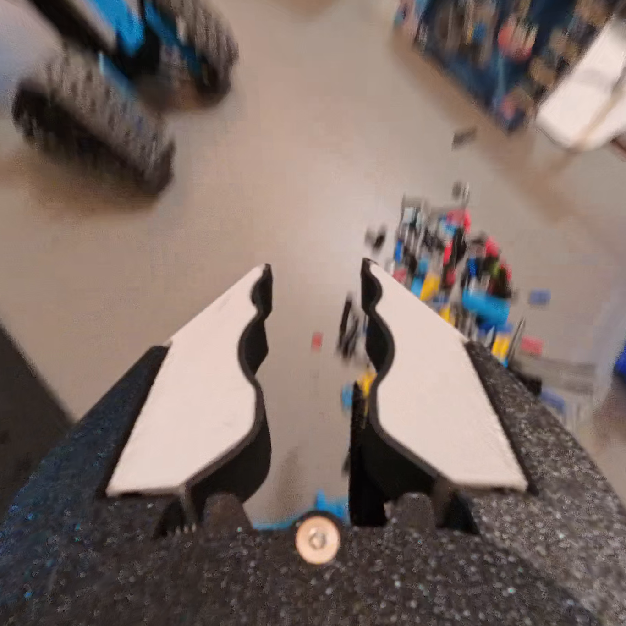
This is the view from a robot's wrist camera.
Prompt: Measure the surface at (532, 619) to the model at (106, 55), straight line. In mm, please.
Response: About 346 mm apart.

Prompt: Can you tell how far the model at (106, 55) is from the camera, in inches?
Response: Looks like 10.0 in.

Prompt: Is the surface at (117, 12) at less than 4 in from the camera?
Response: no

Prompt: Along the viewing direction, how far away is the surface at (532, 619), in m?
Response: Roughly 0.044 m.

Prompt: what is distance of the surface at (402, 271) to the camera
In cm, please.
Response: Roughly 28.4 cm.

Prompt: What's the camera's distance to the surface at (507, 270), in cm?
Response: Its depth is about 28.8 cm.

